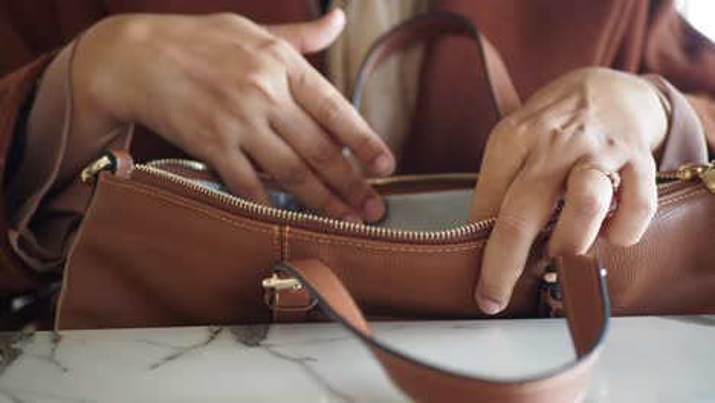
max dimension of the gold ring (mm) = 20
